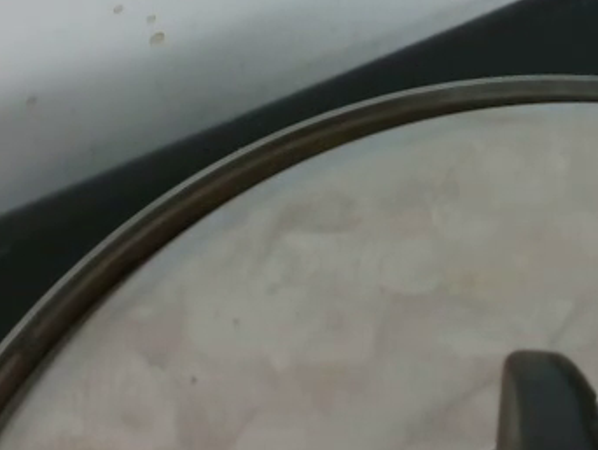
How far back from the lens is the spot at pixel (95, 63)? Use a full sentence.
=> The spot at pixel (95, 63) sits 32.9cm from the camera.
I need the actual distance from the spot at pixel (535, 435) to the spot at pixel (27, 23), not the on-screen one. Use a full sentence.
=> The direct distance between the spot at pixel (535, 435) and the spot at pixel (27, 23) works out to 24.4cm.
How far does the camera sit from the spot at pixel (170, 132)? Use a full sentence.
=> Seen from the camera, the spot at pixel (170, 132) lies at a depth of 37.8cm.
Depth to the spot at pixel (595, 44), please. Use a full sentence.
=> The camera is separated from the spot at pixel (595, 44) by 40.0cm.
